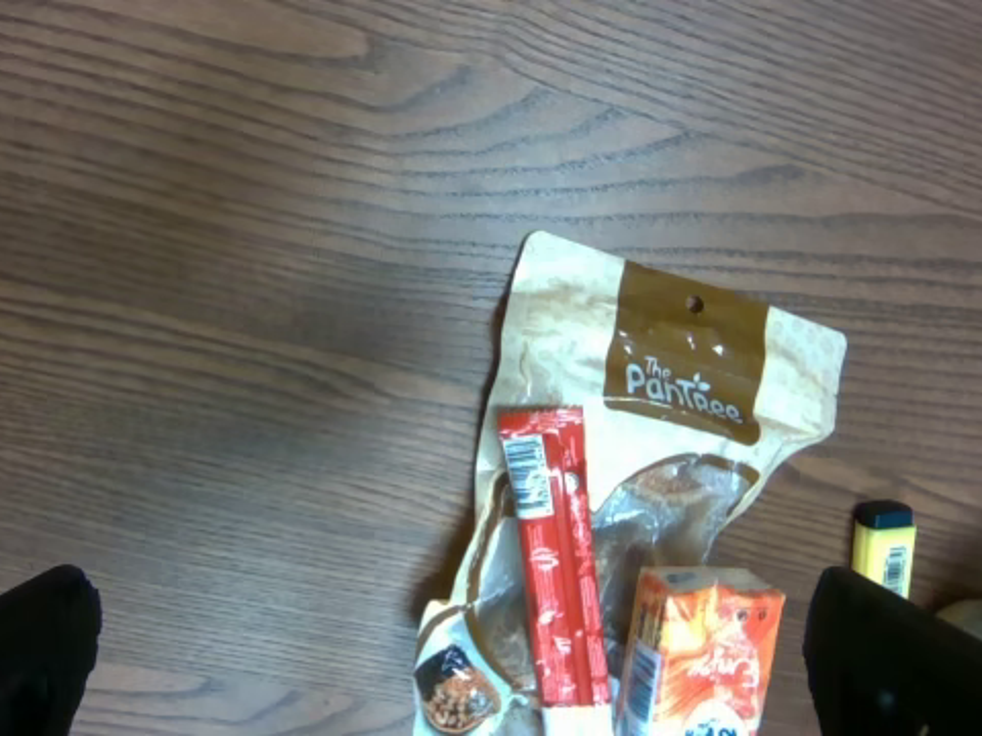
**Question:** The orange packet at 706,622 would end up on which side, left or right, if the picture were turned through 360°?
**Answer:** right

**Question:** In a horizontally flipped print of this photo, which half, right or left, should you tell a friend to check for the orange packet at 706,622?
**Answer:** left

